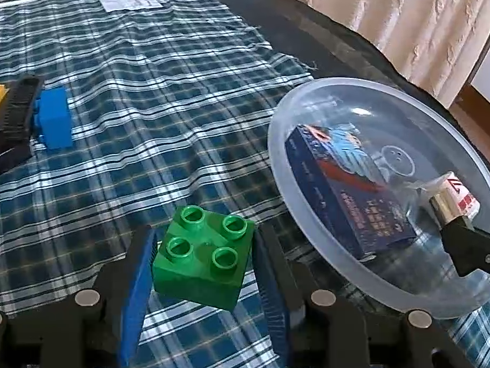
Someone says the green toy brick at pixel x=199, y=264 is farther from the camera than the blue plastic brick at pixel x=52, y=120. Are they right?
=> no
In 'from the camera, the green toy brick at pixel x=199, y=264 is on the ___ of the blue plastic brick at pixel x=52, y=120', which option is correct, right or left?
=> right
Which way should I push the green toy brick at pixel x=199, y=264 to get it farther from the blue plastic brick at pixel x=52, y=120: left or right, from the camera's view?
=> right
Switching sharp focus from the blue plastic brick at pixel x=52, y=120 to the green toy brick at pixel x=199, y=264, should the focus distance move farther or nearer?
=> nearer
